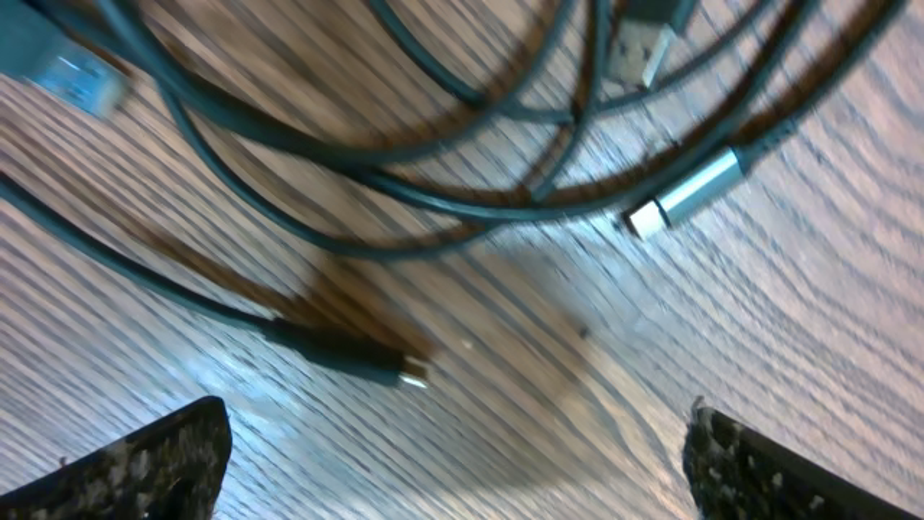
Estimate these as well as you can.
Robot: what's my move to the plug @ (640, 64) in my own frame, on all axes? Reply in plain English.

0.042 metres to the right, 0.066 metres up and 0.047 metres forward from the fingertips.

